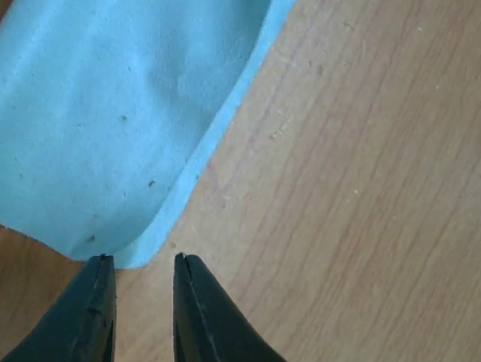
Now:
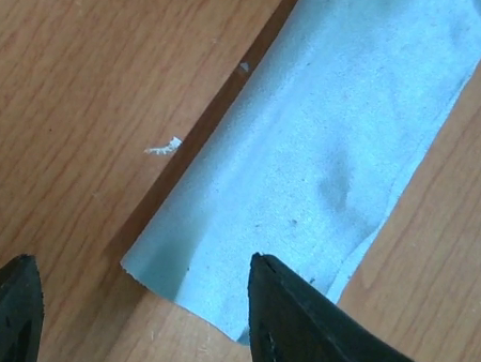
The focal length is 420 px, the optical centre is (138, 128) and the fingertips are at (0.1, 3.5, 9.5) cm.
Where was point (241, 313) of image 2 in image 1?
[71, 225]
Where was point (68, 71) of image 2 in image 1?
out of view
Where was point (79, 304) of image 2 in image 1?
out of view
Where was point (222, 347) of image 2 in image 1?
[56, 265]
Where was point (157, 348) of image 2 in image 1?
out of view
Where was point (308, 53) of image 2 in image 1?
out of view
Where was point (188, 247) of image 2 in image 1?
out of view
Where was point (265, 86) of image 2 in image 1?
out of view
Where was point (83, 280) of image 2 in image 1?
out of view
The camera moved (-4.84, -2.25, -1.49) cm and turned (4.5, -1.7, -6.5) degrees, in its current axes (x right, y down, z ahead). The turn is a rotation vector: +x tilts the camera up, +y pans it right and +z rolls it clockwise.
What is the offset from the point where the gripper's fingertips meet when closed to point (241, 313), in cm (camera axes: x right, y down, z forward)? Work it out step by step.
Match in image 1: (71, 225)
Lens distortion: small
Without the rotation = (71, 225) rotated by (-4.5, 1.7, 6.5) degrees = (70, 252)
Parallax in x = 70 - 241 = -171 px
Pixels from centre = 70 - 138 = -68 px
Depth = (focal length * move right - pixels from centre * move ahead) / parallax = (420 * (-4.84) - (-68) * (-1.49)) / (-171) = (-2032.8 - 101.32) / (-171) = -2134.12 / (-171) = 12.5 cm
Right of the camera = (x - centre x) * depth / focal length = (241 - 138) * 12.5 / 420 = 3.1 cm
Down from the camera = (y - centre y) * depth / focal length = (313 - 128) * 12.5 / 420 = 5.5 cm
From the fingertips = (right, down, depth) - fingertips = (3.1, 5.5, 12.5) - (0.1, 3.5, 9.5) = (3.0, 2.0, 3.0) cm
If I closed now, would that point be between the fingertips? no
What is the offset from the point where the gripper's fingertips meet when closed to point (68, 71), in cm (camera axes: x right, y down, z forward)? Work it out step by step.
Match in image 1: out of view, so can't triangulate
Depth: about 11.7 cm
Right of the camera = (x - centre x) * depth / focal length = (68 - 138) * 11.7 / 420 = -1.9 cm
Down from the camera = (y - centre y) * depth / focal length = (71 - 128) * 11.7 / 420 = -1.6 cm
From the fingertips = (right, down, depth) - fingertips = (-1.9, -1.6, 11.7) - (0.1, 3.5, 9.5) = (-2.0, -5.1, 2.2) cm
If I closed now, would that point be between the fingertips? no
